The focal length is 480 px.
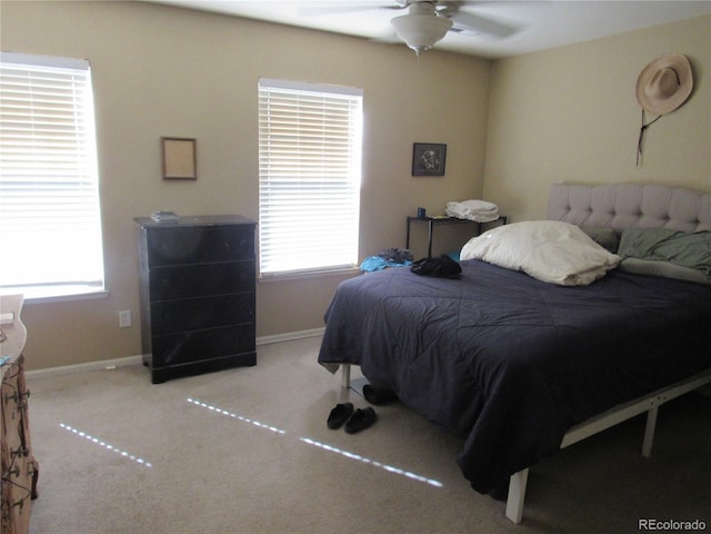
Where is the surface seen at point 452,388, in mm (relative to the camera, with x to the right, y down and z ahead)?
(416, 520, 2045)

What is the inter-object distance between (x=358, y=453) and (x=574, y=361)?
3.77 ft

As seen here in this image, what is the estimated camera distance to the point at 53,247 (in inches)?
122

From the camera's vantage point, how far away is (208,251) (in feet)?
10.3

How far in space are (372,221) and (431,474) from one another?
2379 mm

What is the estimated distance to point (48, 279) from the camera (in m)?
3.12

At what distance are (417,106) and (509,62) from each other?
0.97 metres

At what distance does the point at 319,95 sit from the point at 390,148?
775 mm

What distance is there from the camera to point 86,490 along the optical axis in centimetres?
209

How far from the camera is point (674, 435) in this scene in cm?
268

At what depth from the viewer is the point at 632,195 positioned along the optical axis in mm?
3396

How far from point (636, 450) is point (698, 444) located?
394 mm

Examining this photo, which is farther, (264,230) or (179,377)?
(264,230)

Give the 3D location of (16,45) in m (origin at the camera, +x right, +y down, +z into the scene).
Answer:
(-1.98, -1.30, 2.79)

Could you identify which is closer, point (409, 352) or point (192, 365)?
point (409, 352)

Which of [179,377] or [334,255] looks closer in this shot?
[179,377]

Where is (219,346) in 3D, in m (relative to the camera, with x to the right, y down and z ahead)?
(-0.94, 0.55, 3.30)

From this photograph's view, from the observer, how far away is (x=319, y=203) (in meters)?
3.96

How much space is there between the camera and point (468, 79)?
4.41m

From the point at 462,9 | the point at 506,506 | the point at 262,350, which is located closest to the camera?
the point at 506,506

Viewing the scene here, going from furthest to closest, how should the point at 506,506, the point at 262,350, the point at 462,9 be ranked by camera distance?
the point at 262,350 > the point at 462,9 > the point at 506,506

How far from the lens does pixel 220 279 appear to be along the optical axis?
3225 millimetres

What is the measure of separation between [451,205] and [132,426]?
314 cm
